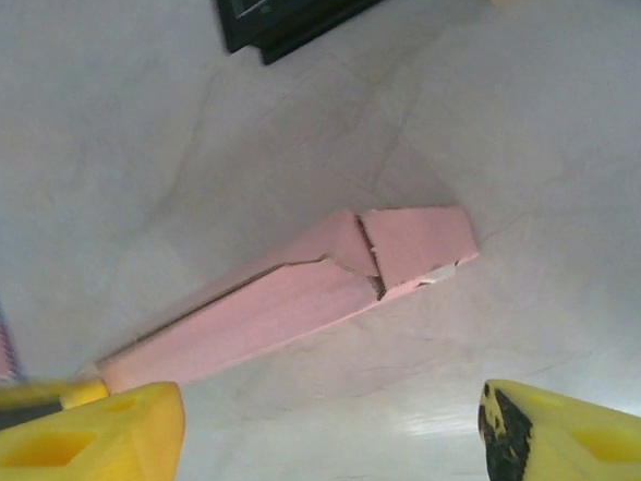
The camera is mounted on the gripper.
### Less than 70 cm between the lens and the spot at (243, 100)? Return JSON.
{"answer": true}

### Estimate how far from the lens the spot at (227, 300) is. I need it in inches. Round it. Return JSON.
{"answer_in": 7}

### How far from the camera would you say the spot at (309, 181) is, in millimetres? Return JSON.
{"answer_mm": 317}

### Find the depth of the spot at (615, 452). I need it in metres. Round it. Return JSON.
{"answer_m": 0.07}

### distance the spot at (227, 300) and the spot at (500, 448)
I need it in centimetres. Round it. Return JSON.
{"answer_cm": 12}

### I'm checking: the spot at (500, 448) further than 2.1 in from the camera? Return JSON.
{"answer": true}

